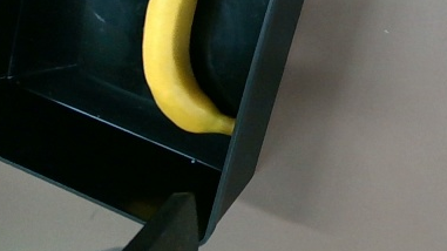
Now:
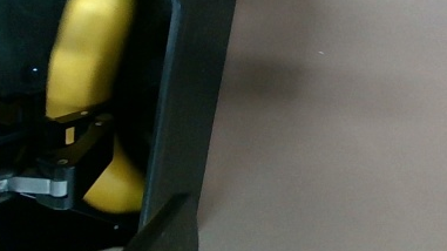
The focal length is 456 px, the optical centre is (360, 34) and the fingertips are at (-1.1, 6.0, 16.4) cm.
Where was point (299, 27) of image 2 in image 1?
[360, 10]
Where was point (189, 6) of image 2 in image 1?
out of view
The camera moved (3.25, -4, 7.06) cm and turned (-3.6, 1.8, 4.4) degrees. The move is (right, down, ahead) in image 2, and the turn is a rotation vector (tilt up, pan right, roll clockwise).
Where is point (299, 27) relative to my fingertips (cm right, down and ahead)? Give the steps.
Match in image 1: (360, 10)
Lens distortion: small
Without the rotation = (360, 10) rotated by (3.6, -1.8, -4.4) degrees = (343, -18)
Parallax in y = -18 - 27 = -45 px
Pixels from centre = -18 - 34 = -52 px
Depth = (focal length · move down - pixels from centre · move ahead) / parallax = (456 · (-4) - (-52) · 7.06) / (-45) = (-1824 - (-367.12)) / (-45) = -1456.88 / (-45) = 32.4 cm
Right of the camera = (x - centre x) · depth / focal length = (299 - 360) · 32.4 / 456 = -4.3 cm
Down from the camera = (y - centre y) · depth / focal length = (27 - 34) · 32.4 / 456 = -0.5 cm
From the fingertips = (right, down, depth) - fingertips = (-4.3, -0.5, 32.4) - (-1.1, 6.0, 16.4) = (-3.2, -6.5, 16.0) cm
Would the fingertips close on that exact spot? no
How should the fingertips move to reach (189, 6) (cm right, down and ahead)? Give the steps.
Match in image 1: out of view, so can't triangulate
Depth by eye ≈ 25.3 cm
Right of the camera = (x - centre x) · depth / focal length = (189 - 360) · 25.3 / 456 = -9.5 cm
Down from the camera = (y - centre y) · depth / focal length = (6 - 34) · 25.3 / 456 = -1.6 cm
From the fingertips = (right, down, depth) - fingertips = (-9.5, -1.6, 25.3) - (-1.1, 6.0, 16.4) = (-8.4, -7.6, 8.9) cm
Would the fingertips close on that exact spot? no
